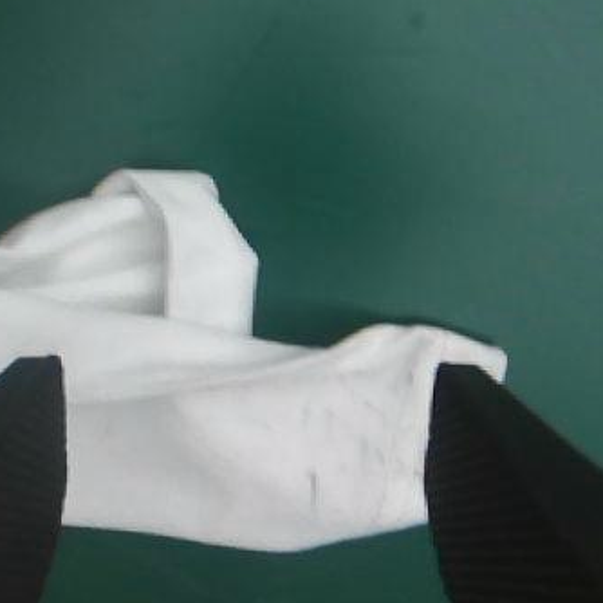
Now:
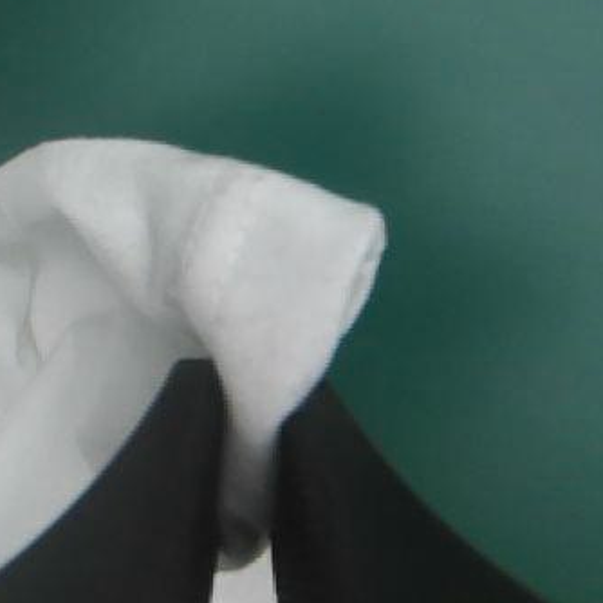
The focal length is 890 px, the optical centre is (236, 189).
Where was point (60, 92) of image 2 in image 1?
out of view
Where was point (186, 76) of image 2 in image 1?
out of view
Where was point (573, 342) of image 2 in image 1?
out of view
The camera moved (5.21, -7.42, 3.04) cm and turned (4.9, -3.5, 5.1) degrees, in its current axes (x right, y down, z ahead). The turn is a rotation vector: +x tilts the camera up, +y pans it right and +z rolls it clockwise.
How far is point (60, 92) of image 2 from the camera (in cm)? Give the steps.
Same point in image 1: out of view, so can't triangulate
Estimated depth ≈ 18.5 cm
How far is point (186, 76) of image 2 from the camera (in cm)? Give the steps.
Same point in image 1: out of view, so can't triangulate
Estimated depth ≈ 18.3 cm
